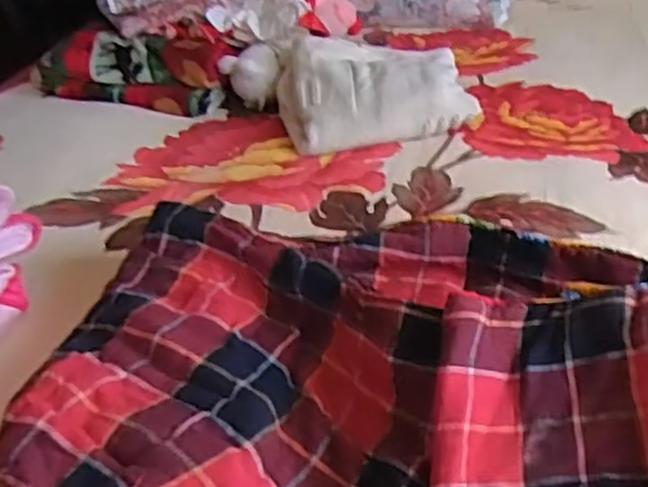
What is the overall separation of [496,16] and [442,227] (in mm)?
822

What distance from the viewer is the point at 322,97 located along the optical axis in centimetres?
116.5

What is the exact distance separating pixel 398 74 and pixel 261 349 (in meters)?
0.617

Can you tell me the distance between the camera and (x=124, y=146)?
1.231 meters

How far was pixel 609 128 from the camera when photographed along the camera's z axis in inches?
44.35

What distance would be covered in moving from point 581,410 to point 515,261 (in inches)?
10.04

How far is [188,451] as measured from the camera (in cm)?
60.2

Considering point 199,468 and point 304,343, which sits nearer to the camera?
point 199,468

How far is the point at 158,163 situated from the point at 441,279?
55.2 cm

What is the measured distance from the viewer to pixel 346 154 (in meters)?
1.131

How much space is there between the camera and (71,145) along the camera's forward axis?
4.102 feet

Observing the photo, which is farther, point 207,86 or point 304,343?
point 207,86

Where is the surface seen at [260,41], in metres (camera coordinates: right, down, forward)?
(-0.108, -0.356, 1.312)

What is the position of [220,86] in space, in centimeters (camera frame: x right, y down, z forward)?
(-17.7, -27.4, 131.1)

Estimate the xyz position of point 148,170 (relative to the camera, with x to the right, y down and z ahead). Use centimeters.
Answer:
(-26.5, -11.2, 116.1)

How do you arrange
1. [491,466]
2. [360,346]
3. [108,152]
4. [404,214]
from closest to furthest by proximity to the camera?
[491,466] → [360,346] → [404,214] → [108,152]

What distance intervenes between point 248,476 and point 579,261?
414 millimetres

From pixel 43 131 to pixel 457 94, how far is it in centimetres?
69.3

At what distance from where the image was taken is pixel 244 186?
1078 millimetres

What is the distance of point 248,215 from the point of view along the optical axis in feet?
3.353

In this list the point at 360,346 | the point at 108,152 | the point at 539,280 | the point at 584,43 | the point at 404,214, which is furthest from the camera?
the point at 584,43

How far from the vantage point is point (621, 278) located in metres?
0.742

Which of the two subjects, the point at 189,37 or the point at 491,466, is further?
the point at 189,37
